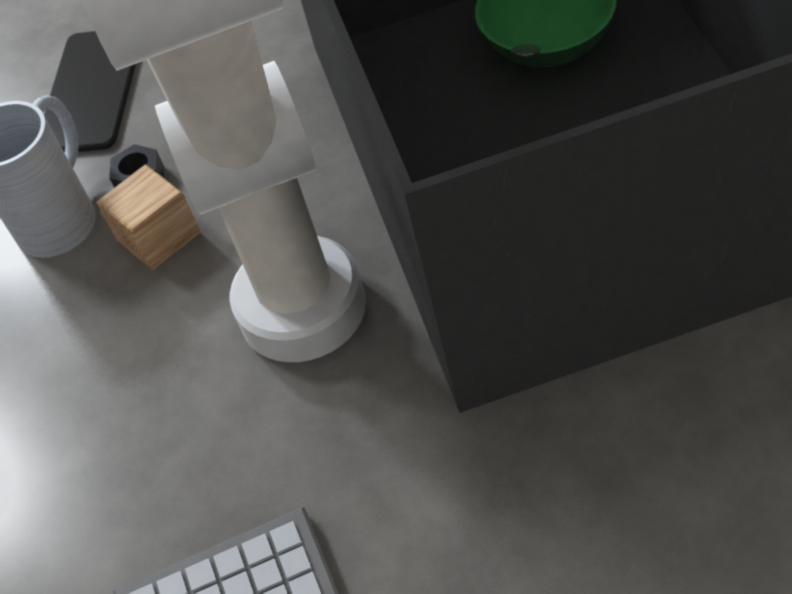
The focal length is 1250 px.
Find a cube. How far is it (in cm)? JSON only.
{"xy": [148, 216], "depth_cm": 92.7}
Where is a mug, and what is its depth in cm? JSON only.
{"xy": [41, 180], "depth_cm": 93.0}
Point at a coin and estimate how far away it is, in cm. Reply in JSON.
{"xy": [525, 50], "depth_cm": 96.4}
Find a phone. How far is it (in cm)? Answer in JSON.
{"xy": [90, 93], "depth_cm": 108.4}
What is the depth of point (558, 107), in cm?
98.5
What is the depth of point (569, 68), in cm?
100.9
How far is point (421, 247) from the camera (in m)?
0.698
